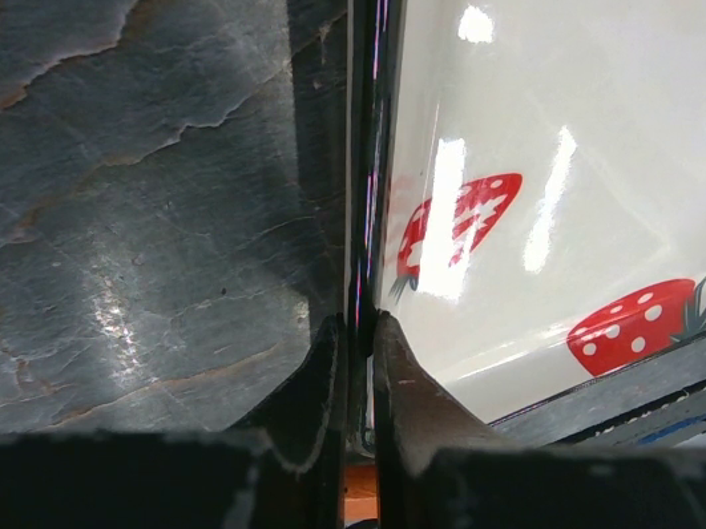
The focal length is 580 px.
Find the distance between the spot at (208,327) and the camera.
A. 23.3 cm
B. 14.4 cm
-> B. 14.4 cm
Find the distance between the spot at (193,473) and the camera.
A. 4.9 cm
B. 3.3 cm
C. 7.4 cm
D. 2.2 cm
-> B. 3.3 cm
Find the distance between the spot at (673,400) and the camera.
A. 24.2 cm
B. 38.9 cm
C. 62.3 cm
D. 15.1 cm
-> B. 38.9 cm
